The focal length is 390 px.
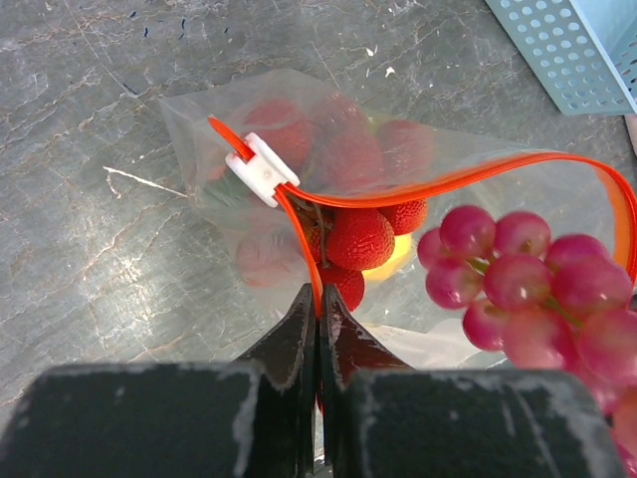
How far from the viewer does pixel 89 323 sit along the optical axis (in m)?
0.304

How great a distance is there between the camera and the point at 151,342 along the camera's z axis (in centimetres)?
32.3

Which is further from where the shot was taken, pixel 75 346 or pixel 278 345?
pixel 75 346

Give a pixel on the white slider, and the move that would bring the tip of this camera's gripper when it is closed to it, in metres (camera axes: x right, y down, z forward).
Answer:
(262, 169), offset (-0.026, -0.050, 0.026)

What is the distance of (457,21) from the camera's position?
369 millimetres

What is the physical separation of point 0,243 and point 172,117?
5.98 inches

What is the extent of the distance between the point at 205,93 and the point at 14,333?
231mm

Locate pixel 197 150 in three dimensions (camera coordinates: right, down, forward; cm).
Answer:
(-10.1, -7.0, 30.9)

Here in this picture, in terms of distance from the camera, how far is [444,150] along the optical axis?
0.386 meters

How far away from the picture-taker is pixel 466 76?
383 mm

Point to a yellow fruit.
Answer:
[393,261]

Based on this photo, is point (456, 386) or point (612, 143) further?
point (612, 143)

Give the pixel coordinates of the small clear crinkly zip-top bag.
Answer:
(224, 139)

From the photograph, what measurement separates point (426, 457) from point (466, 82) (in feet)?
1.366

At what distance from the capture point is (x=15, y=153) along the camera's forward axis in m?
0.268

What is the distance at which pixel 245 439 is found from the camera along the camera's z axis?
1.25 inches

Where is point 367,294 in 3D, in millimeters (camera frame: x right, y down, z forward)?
(43, 56, 388)

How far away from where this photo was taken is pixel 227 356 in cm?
34.8

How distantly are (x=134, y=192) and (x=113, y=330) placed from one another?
0.369 feet

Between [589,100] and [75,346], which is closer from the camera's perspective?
[75,346]
